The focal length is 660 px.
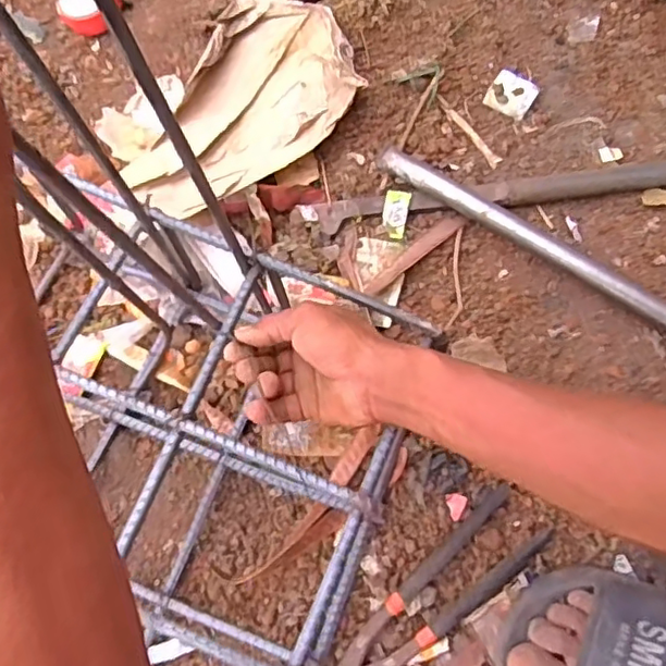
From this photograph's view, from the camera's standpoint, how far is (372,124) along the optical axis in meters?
0.69

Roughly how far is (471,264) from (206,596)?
14.76 inches

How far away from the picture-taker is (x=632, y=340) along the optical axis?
588 mm

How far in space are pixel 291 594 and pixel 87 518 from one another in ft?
1.33

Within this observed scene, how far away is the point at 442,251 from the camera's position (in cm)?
64.8

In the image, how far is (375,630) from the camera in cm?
56.4

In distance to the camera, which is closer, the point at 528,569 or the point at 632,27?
the point at 528,569

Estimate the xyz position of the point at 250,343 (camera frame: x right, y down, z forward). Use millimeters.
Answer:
(-56, 5, 481)

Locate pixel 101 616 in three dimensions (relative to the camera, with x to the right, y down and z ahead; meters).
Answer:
(-0.063, 0.078, 0.205)

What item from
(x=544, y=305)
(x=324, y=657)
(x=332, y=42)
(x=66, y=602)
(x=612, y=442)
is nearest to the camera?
(x=66, y=602)

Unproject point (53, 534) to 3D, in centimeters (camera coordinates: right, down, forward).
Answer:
(-7.4, 5.3, 19.6)

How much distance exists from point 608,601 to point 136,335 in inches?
18.68

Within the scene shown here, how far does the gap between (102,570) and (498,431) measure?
24.5 centimetres

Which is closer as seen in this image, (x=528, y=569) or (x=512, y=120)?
(x=528, y=569)

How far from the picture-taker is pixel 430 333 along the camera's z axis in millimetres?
479

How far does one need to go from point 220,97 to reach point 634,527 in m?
0.57

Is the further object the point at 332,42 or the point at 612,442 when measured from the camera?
the point at 332,42

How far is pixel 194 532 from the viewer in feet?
1.96

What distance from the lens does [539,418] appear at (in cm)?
37.7

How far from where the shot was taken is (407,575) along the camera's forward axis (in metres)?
0.57

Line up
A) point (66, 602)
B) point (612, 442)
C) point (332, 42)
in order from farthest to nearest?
point (332, 42), point (612, 442), point (66, 602)

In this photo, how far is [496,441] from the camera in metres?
0.40

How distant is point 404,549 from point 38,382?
1.420 ft
